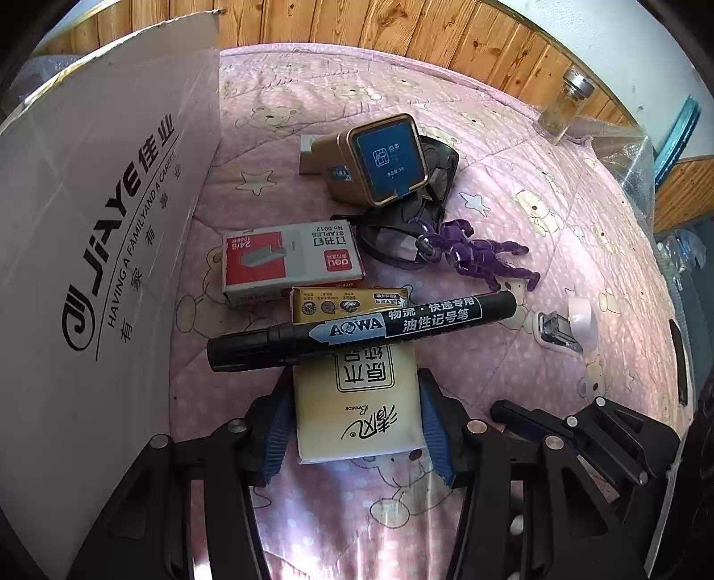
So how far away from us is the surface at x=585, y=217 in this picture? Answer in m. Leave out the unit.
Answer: 0.272
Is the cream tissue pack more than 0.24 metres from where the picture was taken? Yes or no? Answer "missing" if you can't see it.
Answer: No.
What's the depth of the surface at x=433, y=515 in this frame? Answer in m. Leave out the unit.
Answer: 0.105
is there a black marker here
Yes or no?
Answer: Yes.
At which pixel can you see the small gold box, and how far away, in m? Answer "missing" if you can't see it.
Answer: x=348, y=304, 0.119 metres
